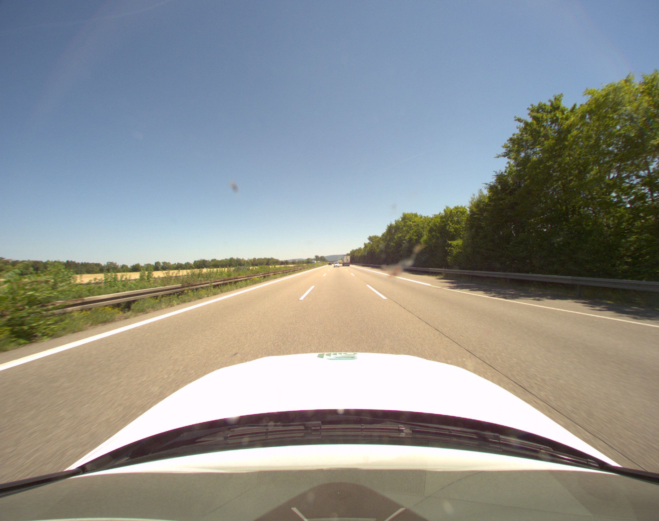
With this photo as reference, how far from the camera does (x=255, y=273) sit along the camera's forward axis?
66.4 feet

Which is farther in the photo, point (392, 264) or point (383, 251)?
point (383, 251)

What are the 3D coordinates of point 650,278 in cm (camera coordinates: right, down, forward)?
(1127, 67, 877)

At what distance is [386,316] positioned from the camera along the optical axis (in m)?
6.74

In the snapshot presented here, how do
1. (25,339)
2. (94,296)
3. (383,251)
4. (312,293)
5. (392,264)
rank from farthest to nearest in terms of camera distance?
(383,251)
(392,264)
(312,293)
(94,296)
(25,339)

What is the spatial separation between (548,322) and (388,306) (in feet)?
13.3

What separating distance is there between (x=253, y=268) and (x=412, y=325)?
20.9m

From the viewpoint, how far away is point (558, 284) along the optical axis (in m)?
12.4

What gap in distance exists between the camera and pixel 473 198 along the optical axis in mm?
20147

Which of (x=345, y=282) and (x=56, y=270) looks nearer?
(x=56, y=270)

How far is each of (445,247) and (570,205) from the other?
12.2m

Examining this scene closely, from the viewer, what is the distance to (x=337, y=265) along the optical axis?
2967 inches

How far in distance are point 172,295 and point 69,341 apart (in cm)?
509

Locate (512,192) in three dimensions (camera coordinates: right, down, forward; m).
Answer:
(11.42, -4.18, 15.77)

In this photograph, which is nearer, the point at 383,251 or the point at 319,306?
the point at 319,306

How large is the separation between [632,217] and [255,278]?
21611mm

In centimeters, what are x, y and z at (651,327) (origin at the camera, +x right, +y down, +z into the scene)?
(676, 143, 526)

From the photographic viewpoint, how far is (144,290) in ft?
28.1

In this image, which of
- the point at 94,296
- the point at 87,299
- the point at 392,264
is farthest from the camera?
the point at 392,264

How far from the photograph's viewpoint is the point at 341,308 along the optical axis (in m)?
8.09

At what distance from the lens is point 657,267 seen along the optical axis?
28.8 ft

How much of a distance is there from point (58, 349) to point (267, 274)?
757 inches

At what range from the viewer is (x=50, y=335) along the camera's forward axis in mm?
5398
